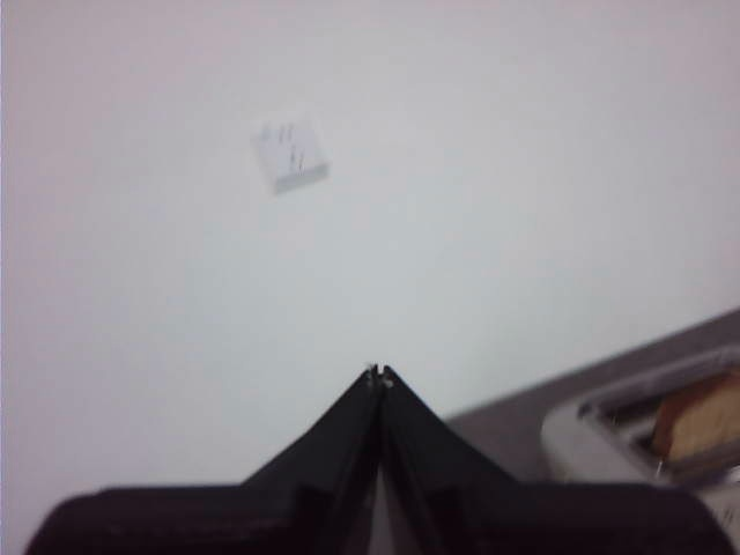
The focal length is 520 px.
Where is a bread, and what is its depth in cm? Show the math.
Location: (697, 419)
Edge pixels: (688, 386), (709, 447)
Apparent size = √((709 - 688)² + (447 - 386)²) = 65 px
True size ≈ 5.1 cm
Distance from the camera = focal length · true size / apparent size = 520 · 5.1 / 65 = 40.8 cm
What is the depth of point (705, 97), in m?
0.870
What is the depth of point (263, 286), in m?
0.791
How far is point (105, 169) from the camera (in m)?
0.723
